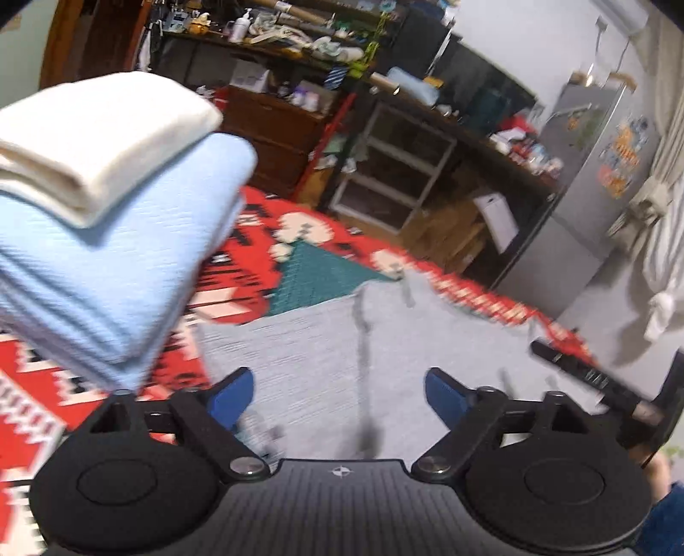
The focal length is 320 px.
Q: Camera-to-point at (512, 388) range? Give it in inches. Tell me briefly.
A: 12 inches from the camera.
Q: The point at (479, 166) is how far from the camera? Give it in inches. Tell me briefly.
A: Around 57 inches.
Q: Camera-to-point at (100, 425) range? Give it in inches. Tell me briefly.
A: Roughly 3 inches.
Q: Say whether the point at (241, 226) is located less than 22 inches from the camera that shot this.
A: Yes
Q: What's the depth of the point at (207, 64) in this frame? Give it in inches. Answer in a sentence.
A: I'd estimate 56 inches.
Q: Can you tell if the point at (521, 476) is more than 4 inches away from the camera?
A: No
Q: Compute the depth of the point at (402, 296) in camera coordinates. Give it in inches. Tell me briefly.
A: Around 14 inches.
